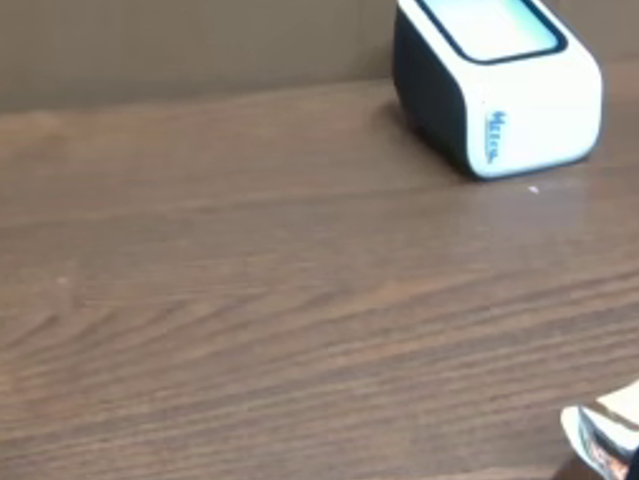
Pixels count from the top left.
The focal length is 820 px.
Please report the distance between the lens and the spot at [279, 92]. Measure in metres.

0.618 metres

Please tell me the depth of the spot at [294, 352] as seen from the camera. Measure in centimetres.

37.6 centimetres

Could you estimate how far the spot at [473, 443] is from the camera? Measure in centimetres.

33.6 centimetres

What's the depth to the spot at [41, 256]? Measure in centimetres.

43.0 centimetres

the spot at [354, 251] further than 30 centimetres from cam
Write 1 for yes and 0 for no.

1

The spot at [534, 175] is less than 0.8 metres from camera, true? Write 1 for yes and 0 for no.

1

